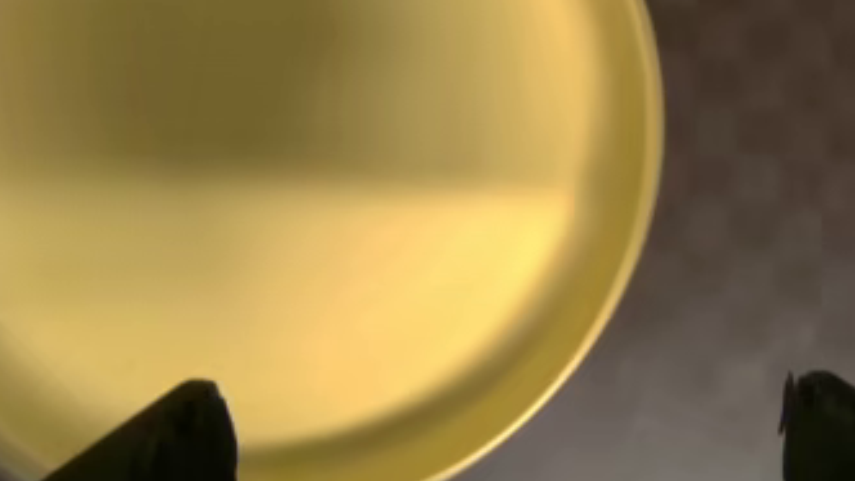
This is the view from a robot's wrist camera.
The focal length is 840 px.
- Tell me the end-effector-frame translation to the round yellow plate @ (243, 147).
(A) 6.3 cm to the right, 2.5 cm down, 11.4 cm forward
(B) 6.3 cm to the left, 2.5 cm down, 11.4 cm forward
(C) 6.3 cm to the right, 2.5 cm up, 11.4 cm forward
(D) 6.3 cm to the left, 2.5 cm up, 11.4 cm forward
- B
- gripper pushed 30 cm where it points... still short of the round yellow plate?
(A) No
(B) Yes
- A
